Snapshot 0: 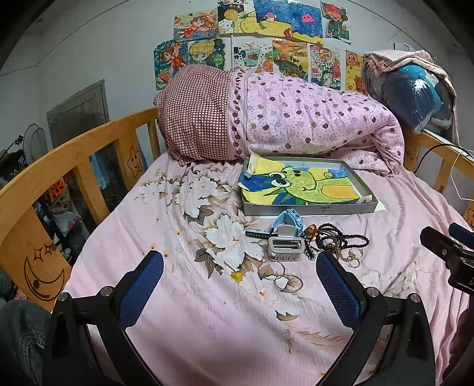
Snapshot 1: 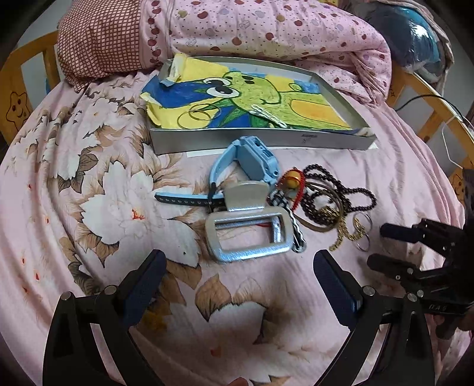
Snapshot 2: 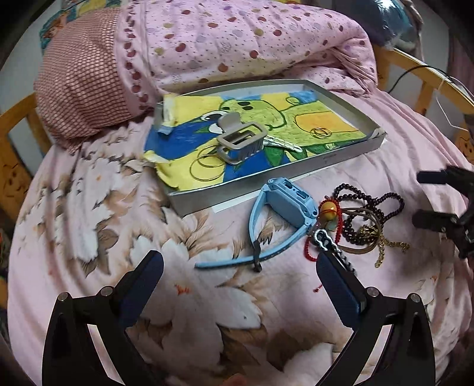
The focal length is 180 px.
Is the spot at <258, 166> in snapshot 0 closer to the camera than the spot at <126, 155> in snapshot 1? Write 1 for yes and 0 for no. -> 0
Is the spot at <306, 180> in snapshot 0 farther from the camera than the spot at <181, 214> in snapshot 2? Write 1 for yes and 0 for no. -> 1
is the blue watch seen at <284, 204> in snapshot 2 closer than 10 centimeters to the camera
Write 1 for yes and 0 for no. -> 0
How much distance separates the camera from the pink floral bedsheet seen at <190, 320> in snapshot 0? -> About 19.9 centimeters.
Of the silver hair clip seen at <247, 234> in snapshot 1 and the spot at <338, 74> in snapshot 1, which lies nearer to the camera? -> The silver hair clip seen at <247, 234> in snapshot 1.
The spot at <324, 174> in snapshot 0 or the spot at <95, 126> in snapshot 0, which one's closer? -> The spot at <324, 174> in snapshot 0.
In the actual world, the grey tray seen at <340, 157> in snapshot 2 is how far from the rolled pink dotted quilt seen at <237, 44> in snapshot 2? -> About 27.0 centimeters.
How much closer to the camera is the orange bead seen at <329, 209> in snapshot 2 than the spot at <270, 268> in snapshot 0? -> 12.7 centimeters.
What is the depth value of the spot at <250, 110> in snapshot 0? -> About 53.1 centimeters.
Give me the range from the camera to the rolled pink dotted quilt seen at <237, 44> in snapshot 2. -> About 24.5 centimeters.
